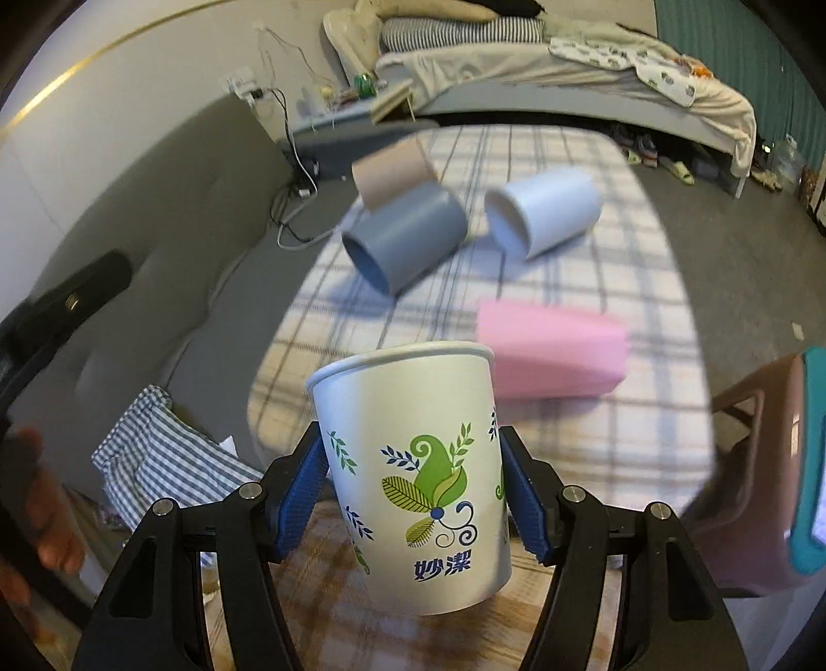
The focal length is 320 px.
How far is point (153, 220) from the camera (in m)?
0.536
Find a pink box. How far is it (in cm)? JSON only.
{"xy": [552, 352], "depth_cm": 16.6}
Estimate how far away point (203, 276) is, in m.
0.693
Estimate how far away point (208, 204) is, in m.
0.667
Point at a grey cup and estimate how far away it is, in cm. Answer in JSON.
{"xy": [400, 241], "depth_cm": 24.9}
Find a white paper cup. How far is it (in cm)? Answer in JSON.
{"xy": [406, 418], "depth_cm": 8.0}
